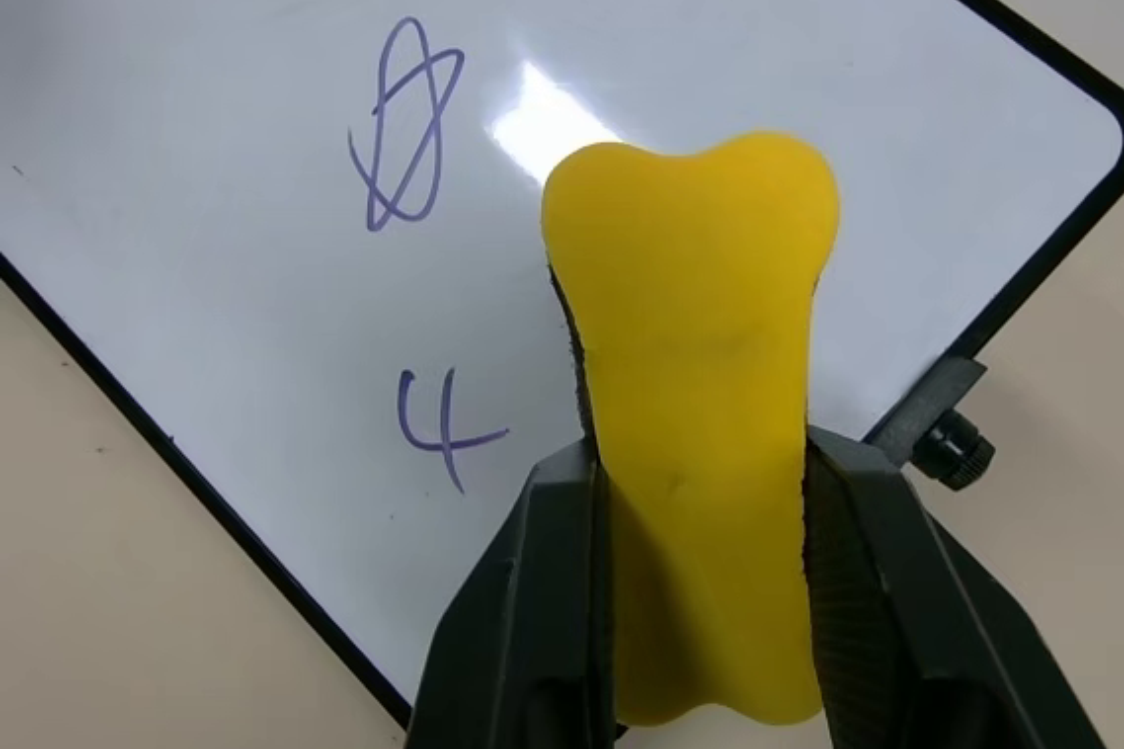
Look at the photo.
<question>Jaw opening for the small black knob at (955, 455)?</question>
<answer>13 mm</answer>
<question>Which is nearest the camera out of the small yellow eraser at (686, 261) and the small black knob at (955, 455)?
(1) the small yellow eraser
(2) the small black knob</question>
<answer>1</answer>
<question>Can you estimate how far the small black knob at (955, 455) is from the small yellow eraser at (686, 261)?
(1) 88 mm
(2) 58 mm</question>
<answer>1</answer>
